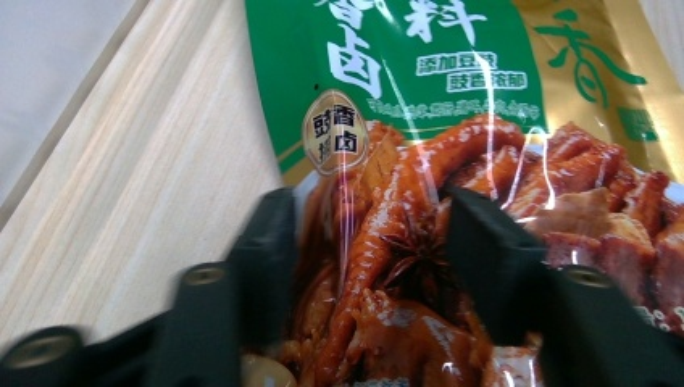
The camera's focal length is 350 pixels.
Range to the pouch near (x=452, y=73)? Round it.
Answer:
12 centimetres
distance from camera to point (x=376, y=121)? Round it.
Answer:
11 centimetres
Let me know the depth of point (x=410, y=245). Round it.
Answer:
10 centimetres
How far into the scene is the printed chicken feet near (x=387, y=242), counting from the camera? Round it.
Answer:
10 centimetres
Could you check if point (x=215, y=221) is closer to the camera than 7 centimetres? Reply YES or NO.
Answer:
NO
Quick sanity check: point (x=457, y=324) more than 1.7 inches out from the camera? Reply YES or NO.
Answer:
YES
